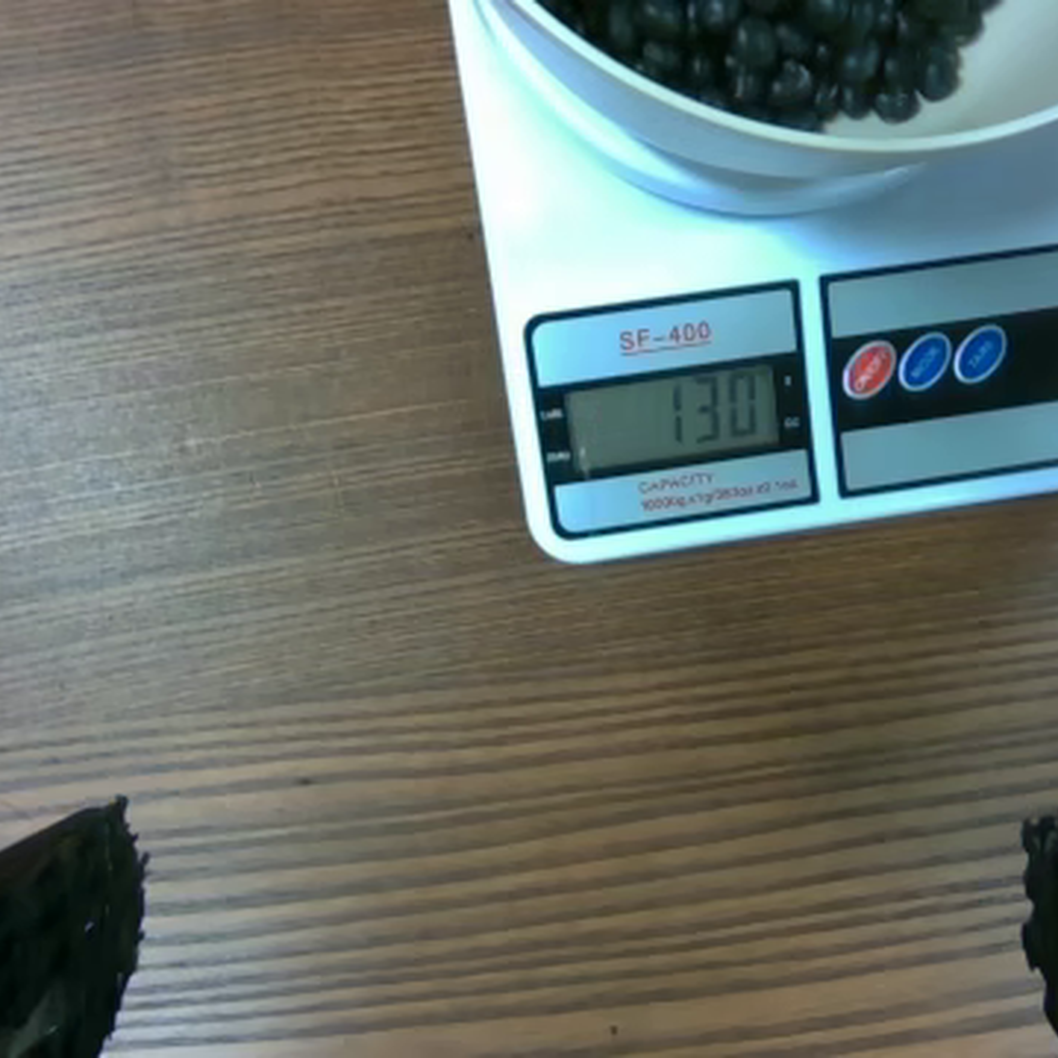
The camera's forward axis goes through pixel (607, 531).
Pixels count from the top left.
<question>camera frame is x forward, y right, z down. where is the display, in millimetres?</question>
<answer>(237, 19, -29)</answer>
